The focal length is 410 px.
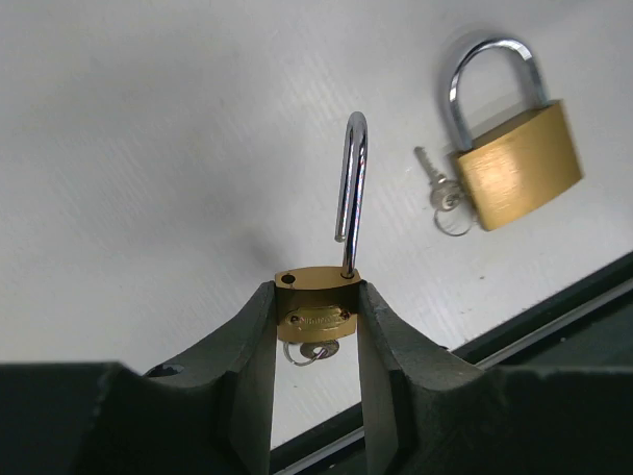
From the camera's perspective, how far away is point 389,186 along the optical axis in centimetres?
23.3

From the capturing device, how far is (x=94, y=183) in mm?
208

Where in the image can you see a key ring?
(313,350)

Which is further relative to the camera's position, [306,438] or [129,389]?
[306,438]

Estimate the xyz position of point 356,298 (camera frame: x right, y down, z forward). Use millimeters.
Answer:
(14, 21, 141)

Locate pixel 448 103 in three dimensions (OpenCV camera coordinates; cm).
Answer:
(7.1, -7.2, 22.0)

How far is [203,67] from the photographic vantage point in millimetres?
199

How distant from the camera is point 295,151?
0.717 ft

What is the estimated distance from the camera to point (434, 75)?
21.7 centimetres

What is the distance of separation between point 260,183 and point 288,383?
17.0 cm

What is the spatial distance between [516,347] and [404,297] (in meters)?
0.10

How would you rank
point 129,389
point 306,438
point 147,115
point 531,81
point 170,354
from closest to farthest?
1. point 129,389
2. point 147,115
3. point 531,81
4. point 170,354
5. point 306,438

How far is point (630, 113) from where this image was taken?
0.792 feet

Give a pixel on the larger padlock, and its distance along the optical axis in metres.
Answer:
(516, 165), 0.223 metres

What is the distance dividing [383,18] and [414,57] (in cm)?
2.5

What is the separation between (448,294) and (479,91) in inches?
4.85

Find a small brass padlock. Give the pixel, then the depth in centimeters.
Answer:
[317,303], 13.6 centimeters

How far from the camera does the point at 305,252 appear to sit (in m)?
0.24

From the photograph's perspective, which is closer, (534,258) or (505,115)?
(505,115)

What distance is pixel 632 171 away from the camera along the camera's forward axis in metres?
0.25

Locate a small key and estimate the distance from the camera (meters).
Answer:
[438, 186], 0.236 meters
